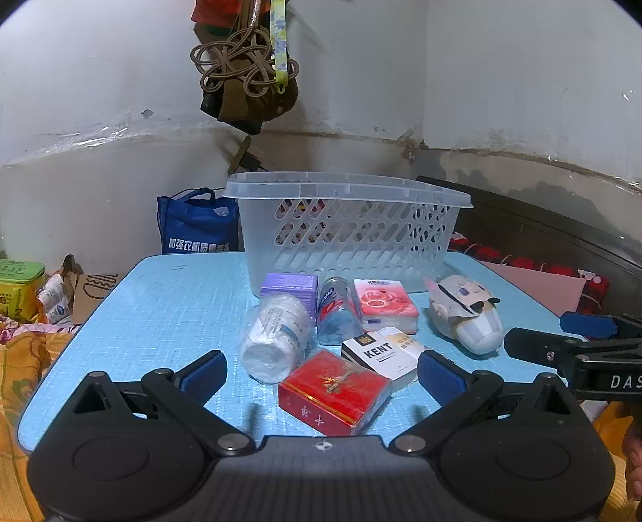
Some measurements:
the red cigarette box at pixel (334, 390) depth (cm) = 17.4
lens-to-white plastic-wrapped jar at pixel (274, 335) distance (cm) = 19.8
distant one of the blue table at pixel (169, 305), the blue bag at pixel (197, 226) = blue bag
the translucent perforated plastic basket at pixel (345, 225) depth value (cm) = 29.4
the pink tissue pack at pixel (385, 305) distance from viewpoint (cm) = 27.4
nearer the camera, the purple box at pixel (291, 287) or the point at (297, 353) = point at (297, 353)
